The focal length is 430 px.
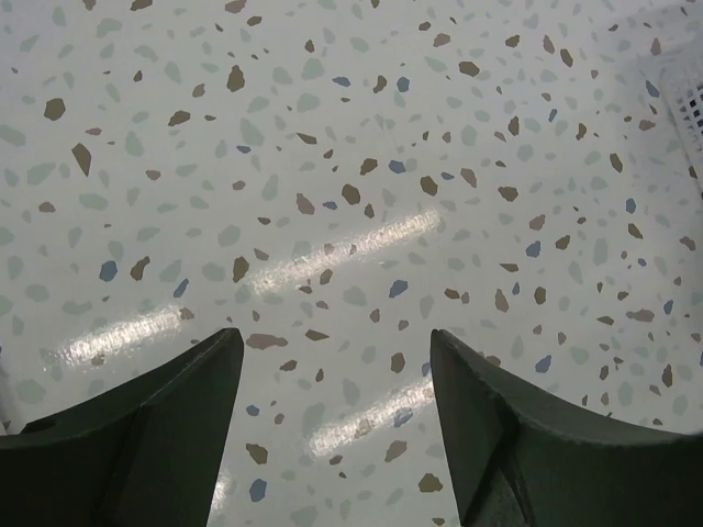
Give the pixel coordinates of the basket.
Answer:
(689, 105)

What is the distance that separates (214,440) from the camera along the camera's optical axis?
0.120 meters

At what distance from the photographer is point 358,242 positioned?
35.8 centimetres

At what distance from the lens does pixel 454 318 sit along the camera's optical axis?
0.363m

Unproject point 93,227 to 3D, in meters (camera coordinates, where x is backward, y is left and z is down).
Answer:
(-0.319, 0.199, -0.030)

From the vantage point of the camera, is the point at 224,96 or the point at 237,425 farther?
the point at 224,96

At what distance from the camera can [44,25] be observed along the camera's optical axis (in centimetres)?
33.7

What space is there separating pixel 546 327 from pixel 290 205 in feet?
0.811

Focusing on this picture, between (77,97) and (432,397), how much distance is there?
370 mm

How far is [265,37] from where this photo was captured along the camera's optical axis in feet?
1.220

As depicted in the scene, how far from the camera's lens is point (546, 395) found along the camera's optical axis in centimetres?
8.9

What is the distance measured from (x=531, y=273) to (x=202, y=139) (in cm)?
30.5

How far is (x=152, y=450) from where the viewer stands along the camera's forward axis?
3.23 inches

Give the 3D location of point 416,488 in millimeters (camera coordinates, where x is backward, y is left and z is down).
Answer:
(-333, -46, 173)

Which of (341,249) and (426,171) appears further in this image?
(426,171)

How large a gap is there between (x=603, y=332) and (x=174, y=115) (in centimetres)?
41.8

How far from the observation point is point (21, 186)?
0.314 meters

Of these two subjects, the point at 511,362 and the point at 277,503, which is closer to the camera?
the point at 277,503
